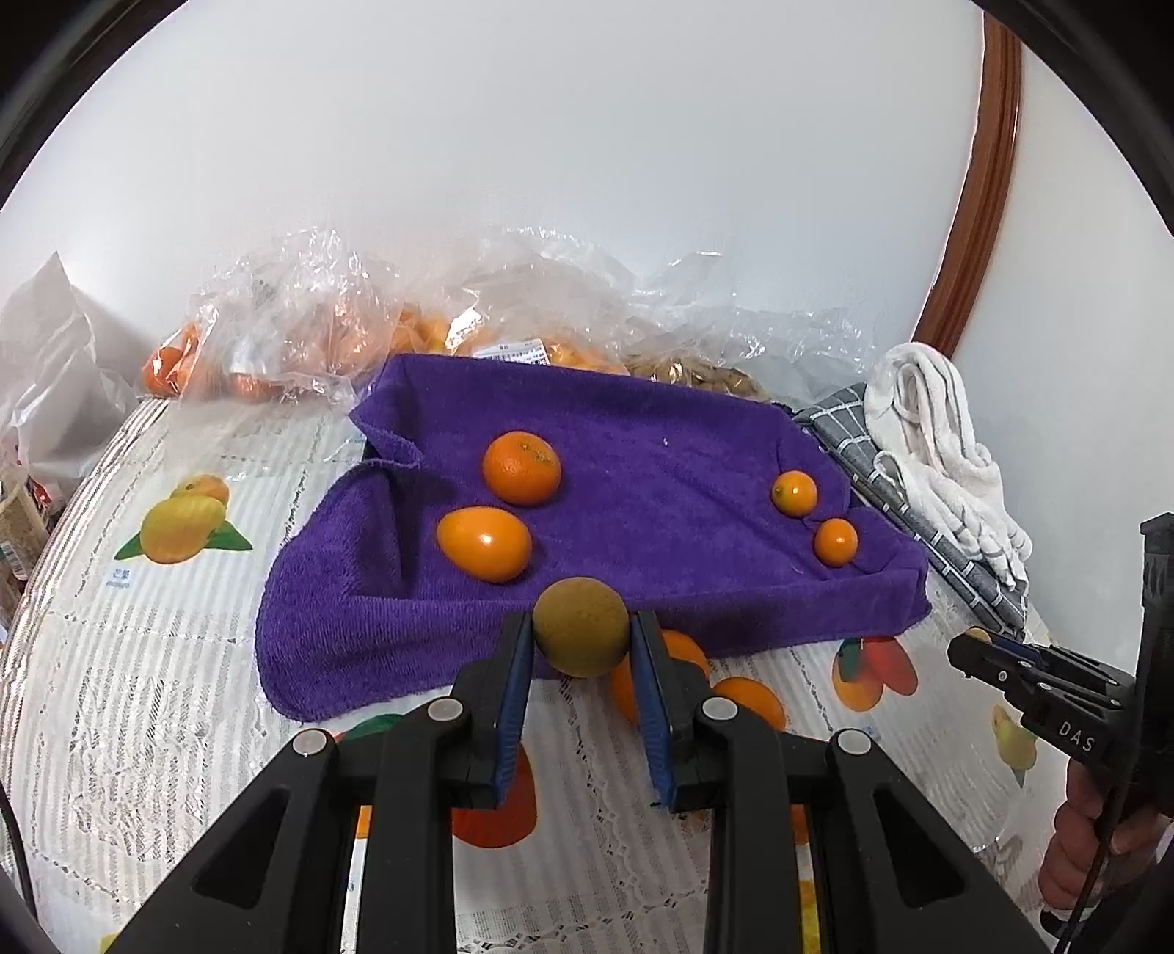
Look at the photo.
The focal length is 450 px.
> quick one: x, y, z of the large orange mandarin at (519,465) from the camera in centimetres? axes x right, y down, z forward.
[-3.0, -2.2, 22.3]
